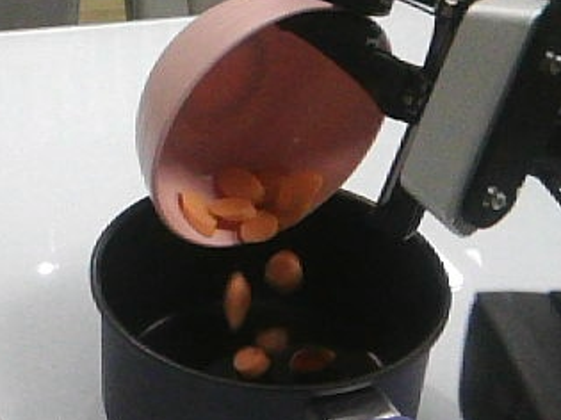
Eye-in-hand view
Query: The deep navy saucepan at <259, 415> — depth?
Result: roughly 36.0 centimetres
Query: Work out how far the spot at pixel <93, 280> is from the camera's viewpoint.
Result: roughly 39.8 centimetres
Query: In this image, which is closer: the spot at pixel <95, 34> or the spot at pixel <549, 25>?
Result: the spot at pixel <549, 25>
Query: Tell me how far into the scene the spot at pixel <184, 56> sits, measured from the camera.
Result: roughly 35.7 centimetres
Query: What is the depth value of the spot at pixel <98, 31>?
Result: roughly 88.2 centimetres
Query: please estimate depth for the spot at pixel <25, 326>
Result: roughly 49.3 centimetres
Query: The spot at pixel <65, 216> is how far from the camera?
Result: roughly 59.0 centimetres
